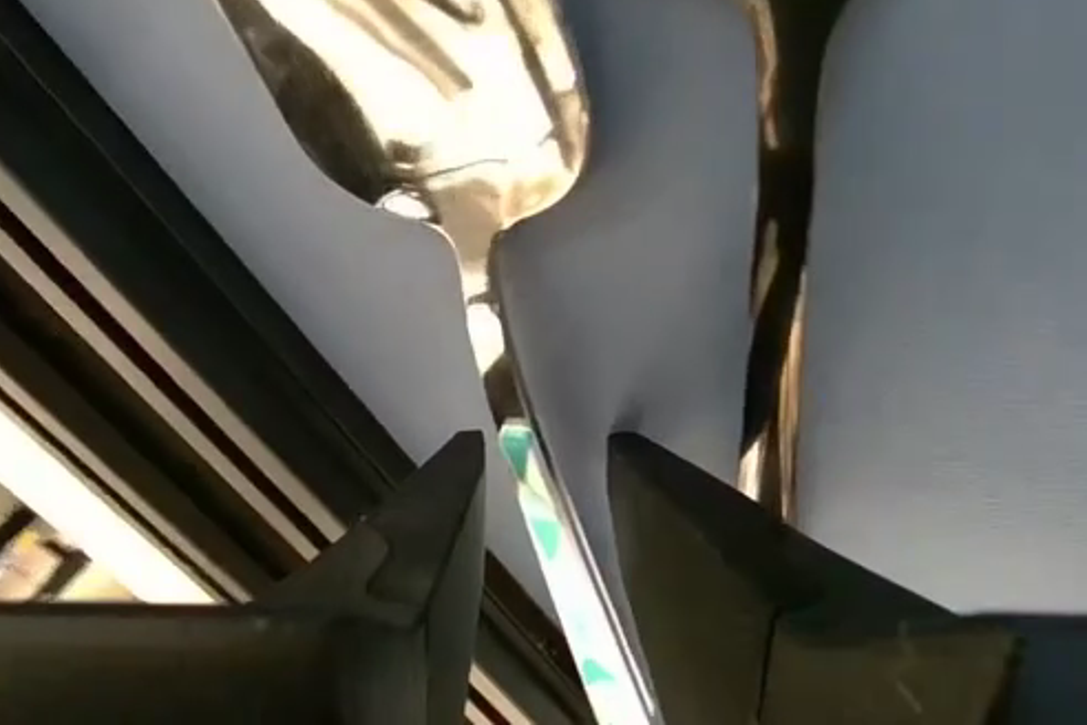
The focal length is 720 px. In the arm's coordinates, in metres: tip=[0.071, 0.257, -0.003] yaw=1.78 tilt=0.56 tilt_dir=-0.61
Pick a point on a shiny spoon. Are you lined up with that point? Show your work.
Shiny spoon: pixel (409, 40)
Spot straight below the gripper: (545, 458)
Gap right in the picture ≈ -0.017 m
Gap up in the picture ≈ 0.062 m
Picture right, in the arm's axes = (cos(yaw), sin(yaw)) = (cos(1.78), sin(1.78)) = (-0.208, 0.978)
Picture up, in the arm's axes = (-sin(yaw), cos(yaw)) = (-0.978, -0.208)
Move = gap right × picture right + gap up × picture up = -0.017 × (-0.208, 0.978) + 0.062 × (-0.978, -0.208) = (-0.057, -0.030) m
Target = tip + move = (0.071, 0.257) + (-0.057, -0.030) = (0.014, 0.227) m
Length of the move = √((-0.057)² + (-0.030)²) = 0.064 m
Lined up (within 0.02 m)? 0.064 ≥ 0.02, so no
